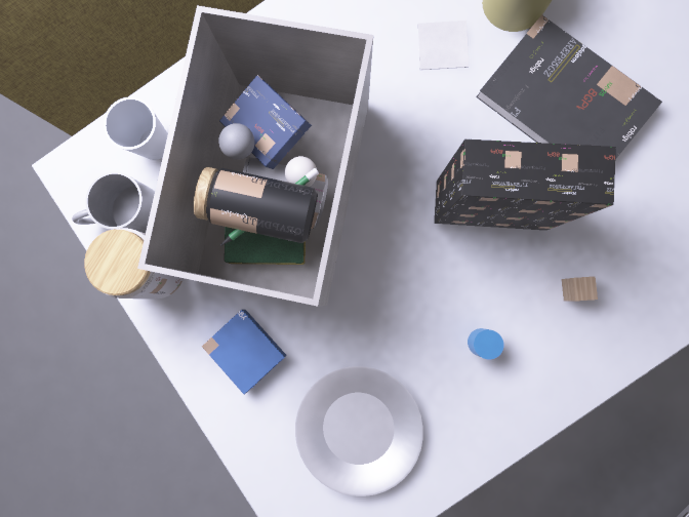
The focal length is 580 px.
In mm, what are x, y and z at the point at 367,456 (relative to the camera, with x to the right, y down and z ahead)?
(31, 276, 808)

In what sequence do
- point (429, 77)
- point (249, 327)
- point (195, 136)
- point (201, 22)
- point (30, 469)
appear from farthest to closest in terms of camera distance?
point (30, 469)
point (429, 77)
point (249, 327)
point (195, 136)
point (201, 22)

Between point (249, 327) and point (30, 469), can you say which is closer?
point (249, 327)

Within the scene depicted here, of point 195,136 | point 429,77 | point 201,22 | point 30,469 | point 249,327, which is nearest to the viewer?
point 201,22

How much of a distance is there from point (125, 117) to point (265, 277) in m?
0.30

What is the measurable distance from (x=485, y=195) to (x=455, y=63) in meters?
0.32

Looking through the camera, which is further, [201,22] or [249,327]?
[249,327]

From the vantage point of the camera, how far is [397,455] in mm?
802

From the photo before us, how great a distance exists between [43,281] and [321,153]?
116.4cm

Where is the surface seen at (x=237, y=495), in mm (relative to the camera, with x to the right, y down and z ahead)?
(-295, 650, 1570)

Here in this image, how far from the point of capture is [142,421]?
62.56 inches

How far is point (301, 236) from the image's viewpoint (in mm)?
674

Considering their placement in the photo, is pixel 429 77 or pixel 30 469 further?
pixel 30 469

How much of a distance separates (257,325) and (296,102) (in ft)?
1.09

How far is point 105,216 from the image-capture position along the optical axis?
80.7 cm

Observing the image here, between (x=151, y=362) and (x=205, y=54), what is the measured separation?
1.13 m

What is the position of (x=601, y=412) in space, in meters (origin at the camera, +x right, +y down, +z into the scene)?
(0.676, 0.408, 1.575)

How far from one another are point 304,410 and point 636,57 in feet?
2.25

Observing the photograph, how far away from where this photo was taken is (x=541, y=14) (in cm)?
83.2

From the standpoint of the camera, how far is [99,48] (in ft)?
3.36

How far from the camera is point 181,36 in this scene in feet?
3.78

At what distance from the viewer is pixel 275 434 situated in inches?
32.14

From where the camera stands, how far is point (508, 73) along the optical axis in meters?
0.82
